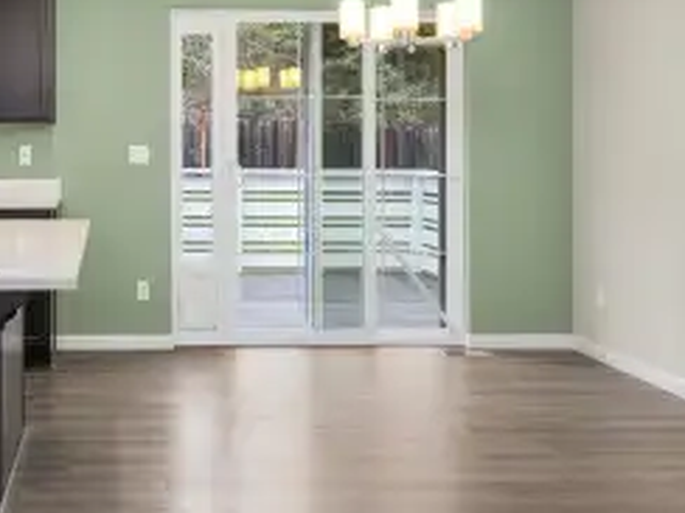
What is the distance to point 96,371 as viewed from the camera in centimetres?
610

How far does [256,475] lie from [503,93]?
3609 millimetres

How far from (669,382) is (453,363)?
1.12 metres

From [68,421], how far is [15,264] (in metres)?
2.22

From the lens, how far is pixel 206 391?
18.8 ft

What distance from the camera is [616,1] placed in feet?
21.8

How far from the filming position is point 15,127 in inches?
258

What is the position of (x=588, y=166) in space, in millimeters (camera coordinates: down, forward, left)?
(-532, 7070, -1384)

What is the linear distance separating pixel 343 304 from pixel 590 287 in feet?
4.62

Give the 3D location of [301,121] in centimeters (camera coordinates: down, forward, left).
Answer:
(-81, 702, 25)

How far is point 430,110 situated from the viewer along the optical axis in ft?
23.6

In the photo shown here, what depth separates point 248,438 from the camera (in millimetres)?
4804

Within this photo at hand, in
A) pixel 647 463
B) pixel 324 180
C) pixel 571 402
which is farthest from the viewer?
pixel 324 180

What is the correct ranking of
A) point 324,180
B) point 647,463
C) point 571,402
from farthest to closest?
point 324,180 > point 571,402 > point 647,463

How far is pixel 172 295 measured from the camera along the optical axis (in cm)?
685

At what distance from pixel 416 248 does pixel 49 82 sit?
245cm

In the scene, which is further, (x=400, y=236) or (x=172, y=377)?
(x=400, y=236)

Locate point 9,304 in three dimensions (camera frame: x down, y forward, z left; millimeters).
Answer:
(125, 2872, 840)

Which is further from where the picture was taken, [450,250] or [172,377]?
[450,250]

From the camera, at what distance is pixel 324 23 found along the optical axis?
6950 millimetres

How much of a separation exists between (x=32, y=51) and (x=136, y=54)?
669mm

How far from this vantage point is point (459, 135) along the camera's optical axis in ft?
23.5
